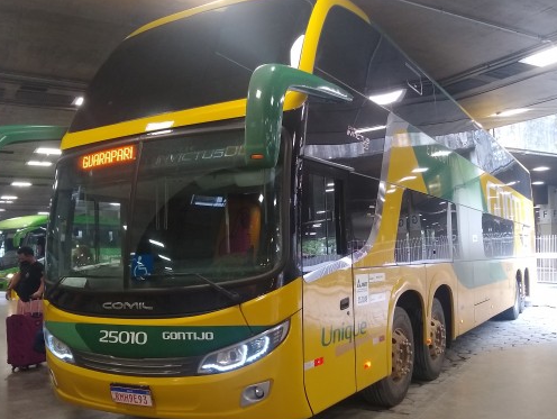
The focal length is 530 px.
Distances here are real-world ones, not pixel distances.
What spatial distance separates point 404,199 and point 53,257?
3761mm

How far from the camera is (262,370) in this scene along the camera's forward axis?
12.6 ft

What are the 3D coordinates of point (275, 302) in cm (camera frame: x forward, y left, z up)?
(385, 2, -69)

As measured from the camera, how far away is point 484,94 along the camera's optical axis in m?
11.9

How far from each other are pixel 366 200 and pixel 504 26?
5.12m

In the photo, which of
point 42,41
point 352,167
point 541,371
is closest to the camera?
point 352,167

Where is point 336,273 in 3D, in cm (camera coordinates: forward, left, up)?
(457, -51, -56)

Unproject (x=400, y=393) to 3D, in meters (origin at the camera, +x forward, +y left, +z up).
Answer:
(5.88, -1.40, -2.12)

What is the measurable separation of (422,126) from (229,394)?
462 cm

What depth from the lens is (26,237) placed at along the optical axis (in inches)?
838

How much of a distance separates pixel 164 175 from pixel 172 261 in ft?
2.33

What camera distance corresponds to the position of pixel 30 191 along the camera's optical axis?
85.1ft

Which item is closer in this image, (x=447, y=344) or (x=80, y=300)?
(x=80, y=300)

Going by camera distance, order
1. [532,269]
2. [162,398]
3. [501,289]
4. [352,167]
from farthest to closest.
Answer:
[532,269] > [501,289] > [352,167] > [162,398]

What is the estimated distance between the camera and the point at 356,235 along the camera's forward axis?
500 centimetres

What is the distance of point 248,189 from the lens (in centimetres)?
408

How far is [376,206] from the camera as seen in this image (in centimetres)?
537

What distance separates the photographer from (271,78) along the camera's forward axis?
3.45 m

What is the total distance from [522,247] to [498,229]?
3243mm

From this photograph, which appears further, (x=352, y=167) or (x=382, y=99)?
(x=382, y=99)

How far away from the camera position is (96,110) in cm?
518

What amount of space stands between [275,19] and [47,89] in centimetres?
747
